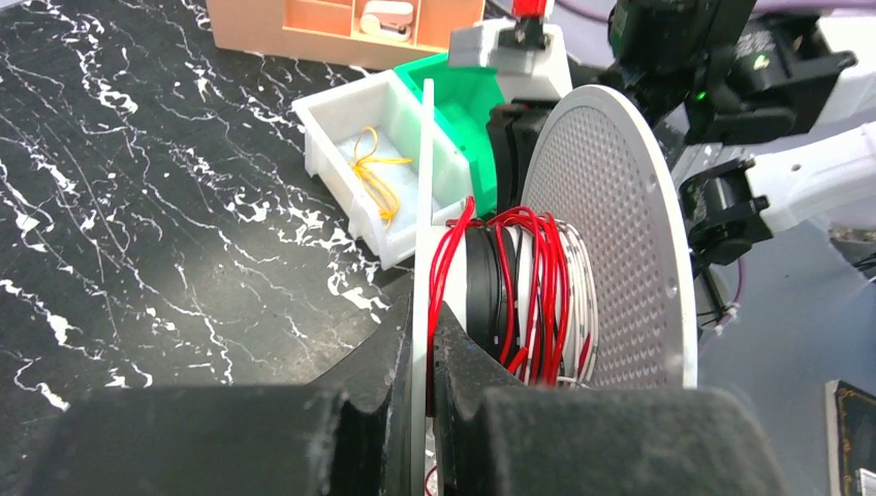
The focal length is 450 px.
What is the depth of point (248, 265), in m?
0.432
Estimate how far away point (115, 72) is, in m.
0.493
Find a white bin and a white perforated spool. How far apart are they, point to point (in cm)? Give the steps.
White bin: pixel (372, 102), depth ~ 49.6 cm
White perforated spool: pixel (597, 180), depth ~ 15.7 cm
Difference across the image ~ 18.7 cm
Depth difference = 49.6 - 15.7 = 33.9 cm
Total distance = sqrt(difference across the image**2 + depth difference**2) = sqrt(18.7**2 + 33.9**2) = 38.7 cm
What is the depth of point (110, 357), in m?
0.369
